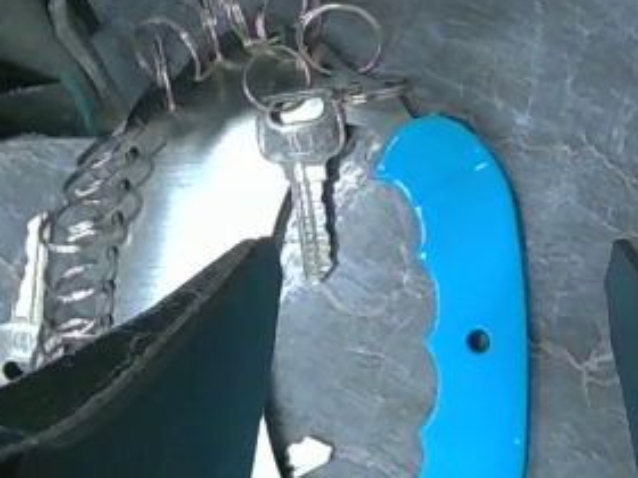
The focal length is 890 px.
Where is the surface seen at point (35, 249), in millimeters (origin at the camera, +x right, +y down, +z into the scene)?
(-83, 2, 282)

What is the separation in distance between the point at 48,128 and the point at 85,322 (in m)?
0.06

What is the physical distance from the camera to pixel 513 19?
8.95 inches

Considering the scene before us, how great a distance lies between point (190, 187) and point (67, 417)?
0.18 m

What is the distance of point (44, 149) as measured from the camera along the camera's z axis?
281mm

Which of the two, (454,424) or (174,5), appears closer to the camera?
(454,424)

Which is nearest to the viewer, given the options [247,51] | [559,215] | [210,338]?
[210,338]

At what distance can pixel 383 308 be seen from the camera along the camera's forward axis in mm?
242

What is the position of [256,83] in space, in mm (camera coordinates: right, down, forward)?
(-17, -44, 254)

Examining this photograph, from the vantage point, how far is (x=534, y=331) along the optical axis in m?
0.23

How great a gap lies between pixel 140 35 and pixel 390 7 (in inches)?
3.04

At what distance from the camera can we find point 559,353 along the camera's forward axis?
22.6 centimetres

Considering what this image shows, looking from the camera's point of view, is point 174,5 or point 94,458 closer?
point 94,458

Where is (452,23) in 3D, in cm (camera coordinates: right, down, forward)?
(3.6, -5.8, 23.4)

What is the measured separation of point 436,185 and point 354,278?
3.4 centimetres

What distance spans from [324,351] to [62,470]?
0.17 metres

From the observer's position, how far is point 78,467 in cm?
7.9

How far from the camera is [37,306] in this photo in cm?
28.2

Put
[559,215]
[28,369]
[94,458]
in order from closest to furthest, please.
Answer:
[94,458], [559,215], [28,369]

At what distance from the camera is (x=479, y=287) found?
9.03 inches

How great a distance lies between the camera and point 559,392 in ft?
0.74

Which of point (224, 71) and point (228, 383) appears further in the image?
point (224, 71)
